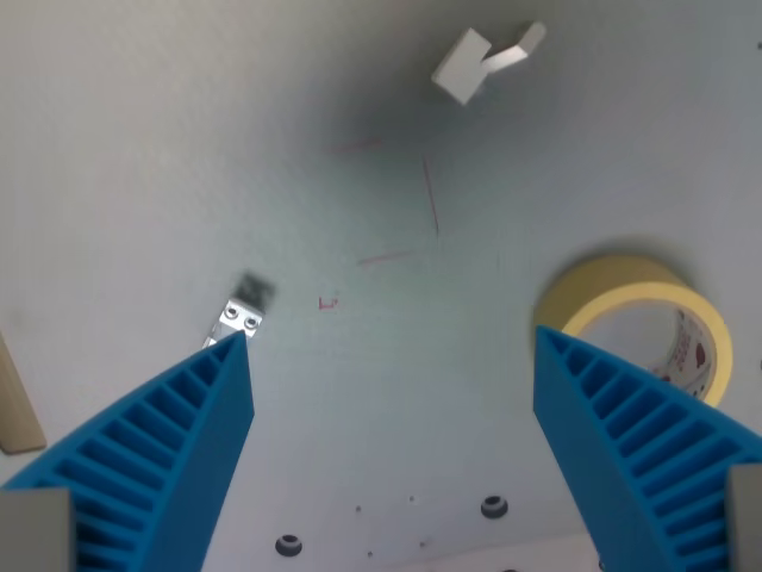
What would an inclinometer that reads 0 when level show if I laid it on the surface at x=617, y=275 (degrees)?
88

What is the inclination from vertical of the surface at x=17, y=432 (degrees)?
75

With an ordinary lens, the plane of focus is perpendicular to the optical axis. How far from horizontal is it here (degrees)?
21

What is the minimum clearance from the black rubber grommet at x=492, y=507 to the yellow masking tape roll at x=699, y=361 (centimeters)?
12.6

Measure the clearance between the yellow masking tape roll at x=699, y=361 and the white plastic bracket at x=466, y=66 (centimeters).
11.5

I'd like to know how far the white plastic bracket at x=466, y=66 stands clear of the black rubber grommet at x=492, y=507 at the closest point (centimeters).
25.9

